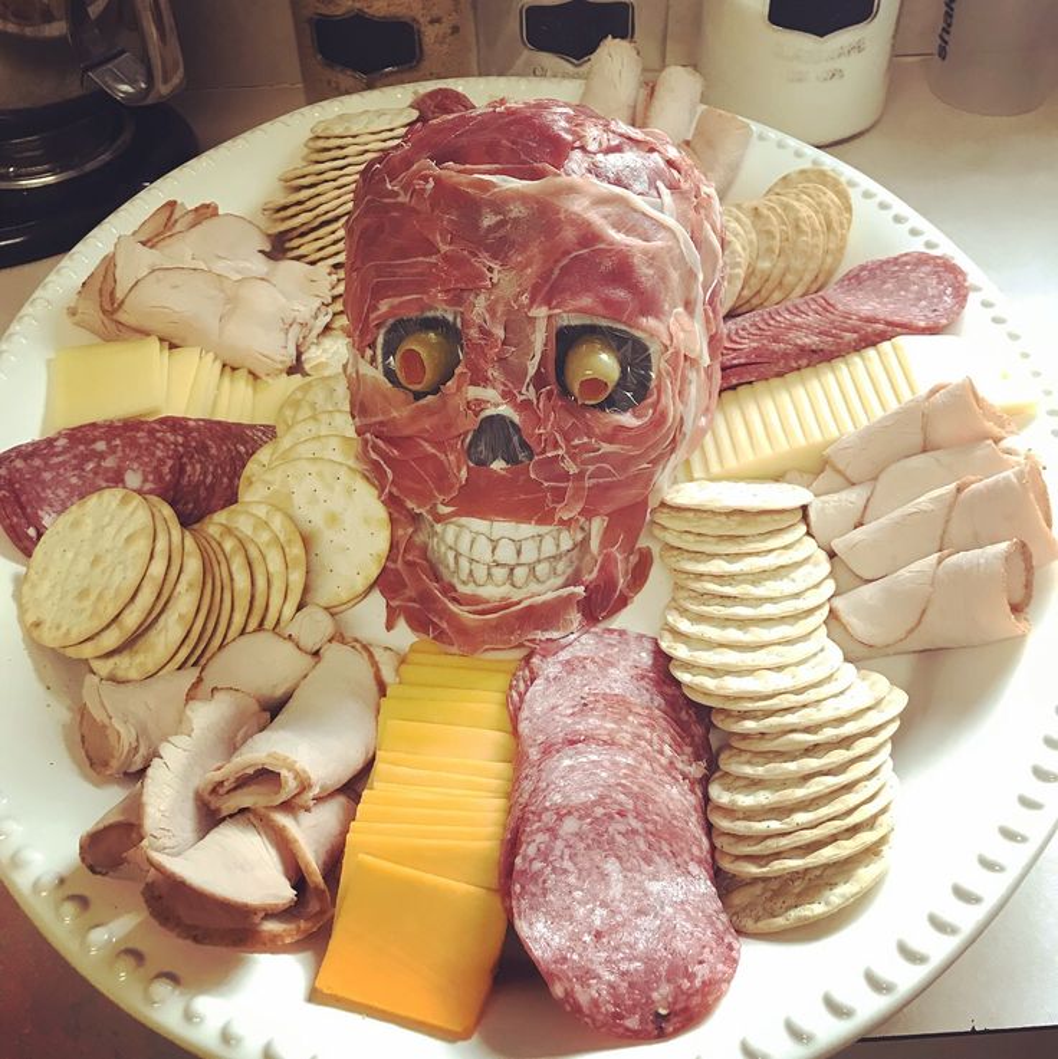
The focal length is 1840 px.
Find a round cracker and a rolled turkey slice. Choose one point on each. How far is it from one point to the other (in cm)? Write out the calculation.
Round cracker: at (801, 809), depth ~ 58.9 cm
Rolled turkey slice: at (956, 523), depth ~ 65.2 cm
Offset in the image plane ~ 11.2 cm
Depth offset = 65.2 - 58.9 = 6.3 cm
Distance = sqrt(offset in the image plane**2 + depth offset**2) = sqrt(11.2**2 + 6.3**2) = 12.9 cm
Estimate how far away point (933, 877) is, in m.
0.579
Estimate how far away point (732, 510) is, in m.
0.672
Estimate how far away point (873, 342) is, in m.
0.737
